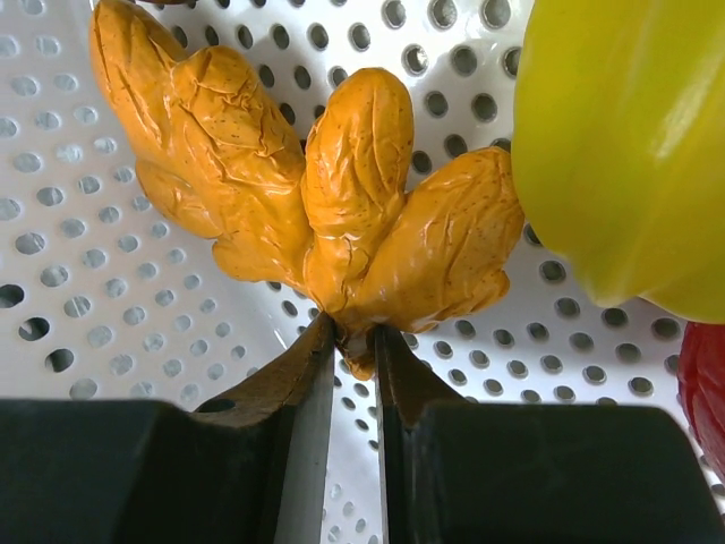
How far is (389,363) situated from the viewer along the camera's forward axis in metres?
0.099

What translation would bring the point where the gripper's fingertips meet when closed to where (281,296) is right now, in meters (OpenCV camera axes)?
(-0.029, -0.008, 0.021)

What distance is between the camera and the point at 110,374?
14.0 cm

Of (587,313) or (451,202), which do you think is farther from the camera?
(587,313)

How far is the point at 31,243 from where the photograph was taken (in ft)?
0.420

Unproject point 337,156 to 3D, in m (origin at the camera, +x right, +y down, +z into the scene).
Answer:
(-0.007, -0.024, 0.093)

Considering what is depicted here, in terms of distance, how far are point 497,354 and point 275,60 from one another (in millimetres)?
111

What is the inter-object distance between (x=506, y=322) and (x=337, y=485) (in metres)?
0.116

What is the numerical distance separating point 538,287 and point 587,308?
14 mm

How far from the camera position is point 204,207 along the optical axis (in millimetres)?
123

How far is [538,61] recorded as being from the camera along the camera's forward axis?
0.210 ft

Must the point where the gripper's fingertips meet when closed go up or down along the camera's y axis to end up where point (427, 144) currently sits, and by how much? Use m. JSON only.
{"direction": "up", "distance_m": 0.052}

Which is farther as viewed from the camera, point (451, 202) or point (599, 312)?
point (599, 312)

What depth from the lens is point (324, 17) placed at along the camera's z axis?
0.116 m

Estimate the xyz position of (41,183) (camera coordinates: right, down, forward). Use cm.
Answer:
(-9.8, -2.6, 13.1)

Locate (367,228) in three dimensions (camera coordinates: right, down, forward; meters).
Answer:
(-0.001, -0.010, 0.103)

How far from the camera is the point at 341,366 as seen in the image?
0.176 metres

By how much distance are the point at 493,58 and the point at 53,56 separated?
131 millimetres

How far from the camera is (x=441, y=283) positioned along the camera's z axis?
0.344 feet

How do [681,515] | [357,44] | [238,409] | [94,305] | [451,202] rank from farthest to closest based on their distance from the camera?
[94,305]
[357,44]
[451,202]
[238,409]
[681,515]

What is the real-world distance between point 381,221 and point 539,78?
4.7 cm

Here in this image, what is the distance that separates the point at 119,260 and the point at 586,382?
5.98 inches

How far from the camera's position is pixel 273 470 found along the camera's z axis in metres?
0.055

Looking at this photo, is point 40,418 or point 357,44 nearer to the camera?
point 40,418

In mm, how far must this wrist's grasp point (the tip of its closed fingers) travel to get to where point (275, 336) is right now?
46

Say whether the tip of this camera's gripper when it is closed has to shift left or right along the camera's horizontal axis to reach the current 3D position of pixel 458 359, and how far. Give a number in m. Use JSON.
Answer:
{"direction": "right", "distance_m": 0.035}

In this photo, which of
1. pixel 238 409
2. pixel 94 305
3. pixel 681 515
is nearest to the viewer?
pixel 681 515
